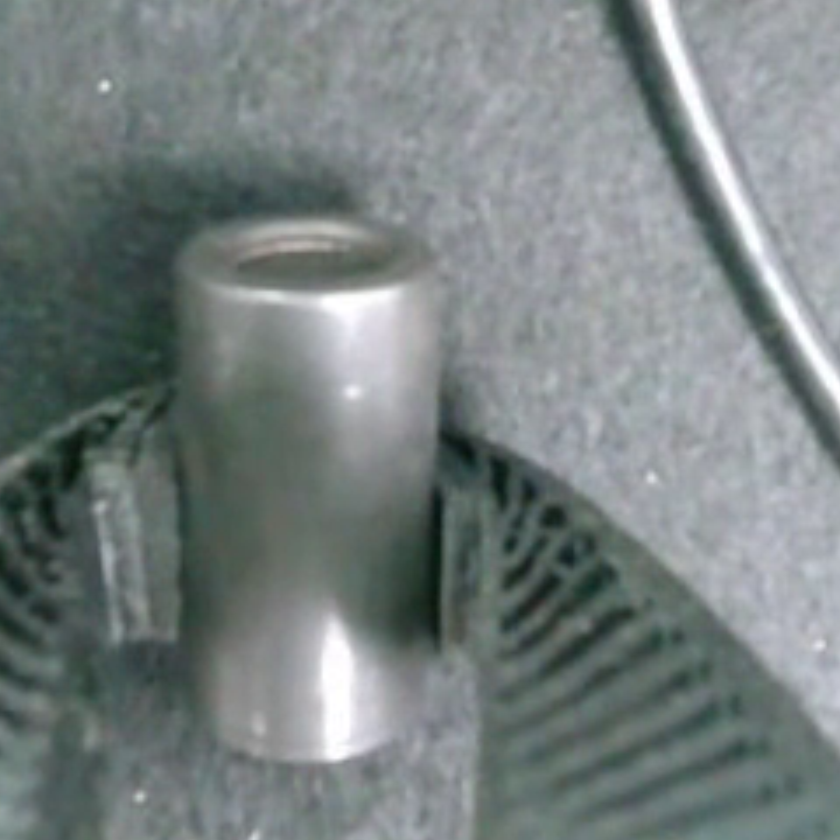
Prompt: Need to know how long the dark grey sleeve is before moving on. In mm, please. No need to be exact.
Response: About 39 millimeters

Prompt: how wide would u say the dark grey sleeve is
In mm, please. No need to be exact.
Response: About 18 millimeters

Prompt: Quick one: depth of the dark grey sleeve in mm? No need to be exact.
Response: About 108 millimeters

